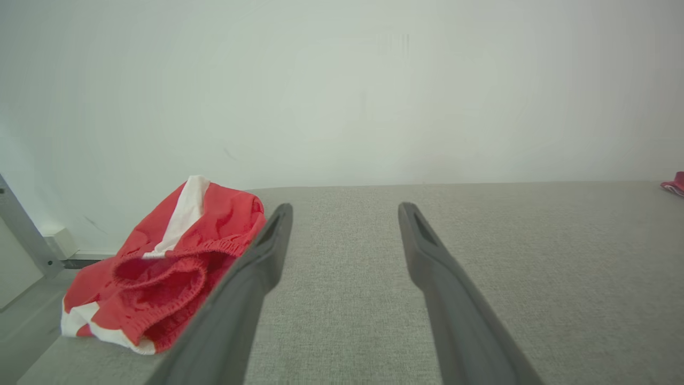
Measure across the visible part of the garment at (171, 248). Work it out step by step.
True span ≈ 20.3 cm
Opposite edges: (101, 339), (220, 186)
Apparent span = √((220 − 101)² + (339 − 186)²) = 194 px
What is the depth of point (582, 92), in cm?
53.5
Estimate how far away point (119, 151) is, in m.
0.61
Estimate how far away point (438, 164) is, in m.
0.61
